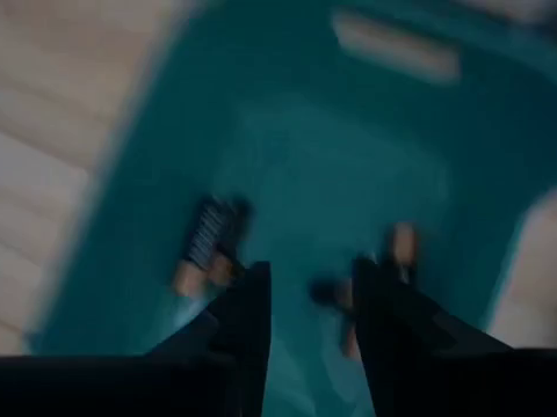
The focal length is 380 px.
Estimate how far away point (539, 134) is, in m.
0.129
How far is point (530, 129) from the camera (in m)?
0.131
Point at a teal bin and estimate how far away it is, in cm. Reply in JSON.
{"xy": [368, 137], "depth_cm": 19.1}
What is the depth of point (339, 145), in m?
0.192
